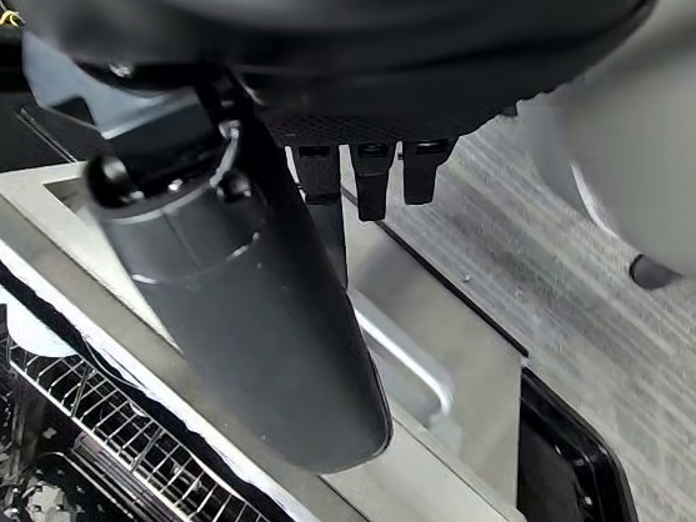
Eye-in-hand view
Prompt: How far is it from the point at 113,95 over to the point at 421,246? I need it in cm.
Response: Around 71.5 centimetres

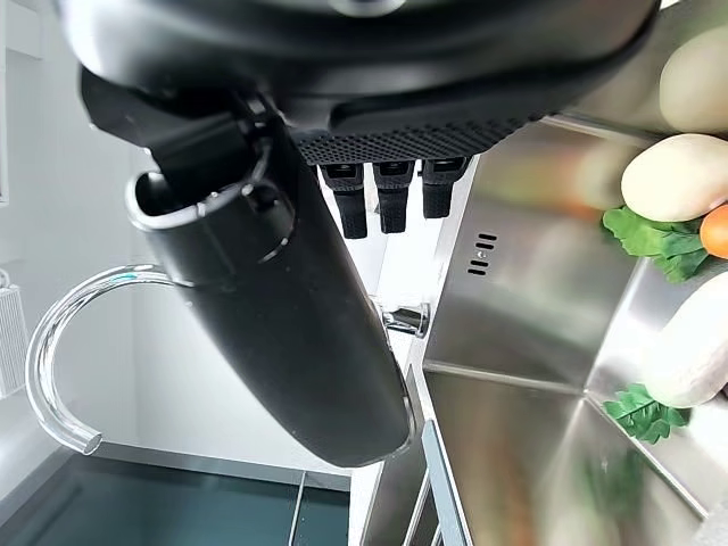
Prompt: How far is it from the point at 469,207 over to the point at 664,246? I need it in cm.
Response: Around 17.2 centimetres

